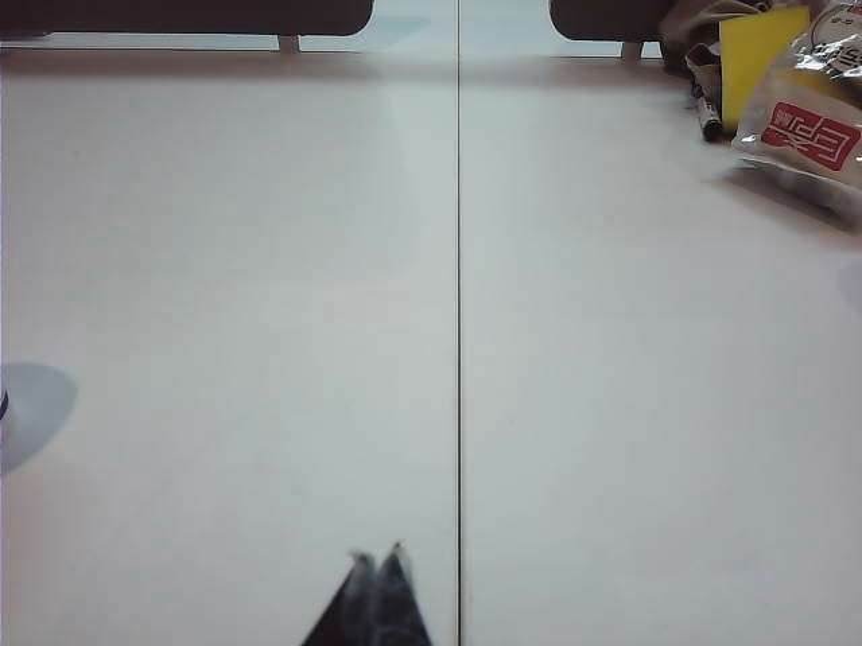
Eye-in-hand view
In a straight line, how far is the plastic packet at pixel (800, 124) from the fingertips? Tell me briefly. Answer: The plastic packet at pixel (800, 124) is located 448 millimeters from the end effector's fingertips.
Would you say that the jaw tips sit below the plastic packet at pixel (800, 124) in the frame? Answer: Yes.
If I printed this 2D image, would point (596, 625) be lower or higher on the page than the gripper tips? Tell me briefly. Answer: In the 2D image, point (596, 625) appears lower than the gripper tips.
